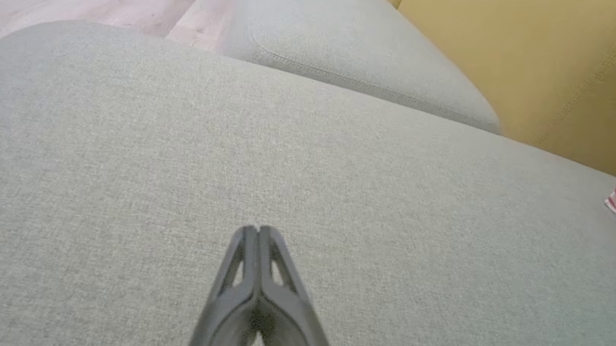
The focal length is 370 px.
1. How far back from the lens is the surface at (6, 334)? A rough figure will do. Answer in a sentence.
In camera coordinates, the surface at (6, 334) has a depth of 14 centimetres.
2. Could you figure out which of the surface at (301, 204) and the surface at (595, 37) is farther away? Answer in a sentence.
When the surface at (301, 204) and the surface at (595, 37) are compared by camera distance, the farther is the surface at (595, 37).
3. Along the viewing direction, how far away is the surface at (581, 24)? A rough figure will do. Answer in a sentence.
The range from the camera to the surface at (581, 24) is 76 centimetres.
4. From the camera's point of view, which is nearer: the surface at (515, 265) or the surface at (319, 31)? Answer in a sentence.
When the surface at (515, 265) and the surface at (319, 31) are compared by distance to the camera, the closer is the surface at (515, 265).
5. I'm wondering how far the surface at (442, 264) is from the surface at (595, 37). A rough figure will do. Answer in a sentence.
distance from the surface at (595, 37) to the surface at (442, 264) is roughly 67 centimetres
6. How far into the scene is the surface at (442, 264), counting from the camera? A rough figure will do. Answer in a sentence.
The distance between the lens and the surface at (442, 264) is 27 centimetres.
